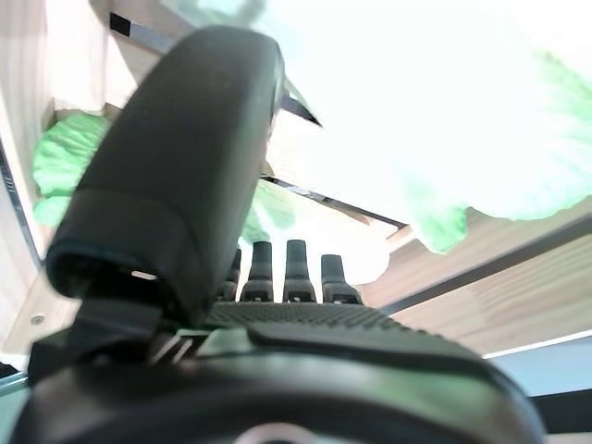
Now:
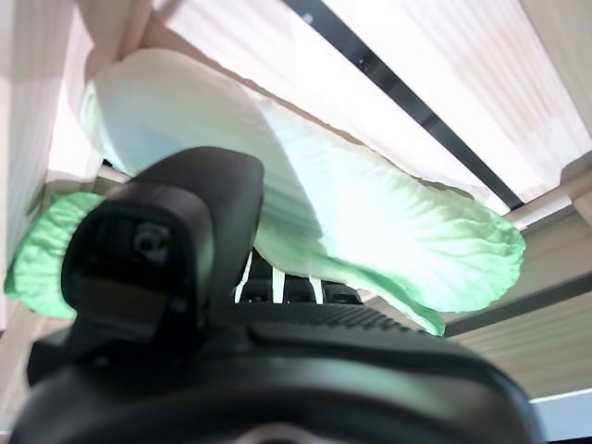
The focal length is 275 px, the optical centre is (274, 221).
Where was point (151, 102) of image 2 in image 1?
out of view
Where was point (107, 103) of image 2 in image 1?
out of view
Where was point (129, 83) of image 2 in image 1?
out of view
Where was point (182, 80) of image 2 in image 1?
out of view
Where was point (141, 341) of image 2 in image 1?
on the gripper
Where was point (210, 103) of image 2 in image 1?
out of view
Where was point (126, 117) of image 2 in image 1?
out of view
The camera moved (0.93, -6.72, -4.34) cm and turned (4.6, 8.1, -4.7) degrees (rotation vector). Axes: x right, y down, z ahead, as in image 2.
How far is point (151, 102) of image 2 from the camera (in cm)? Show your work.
Same point in image 1: out of view, so can't triangulate
Depth ≈ 12.6 cm
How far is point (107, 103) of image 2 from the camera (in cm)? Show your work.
Same point in image 1: out of view, so can't triangulate
Depth ≈ 12.6 cm
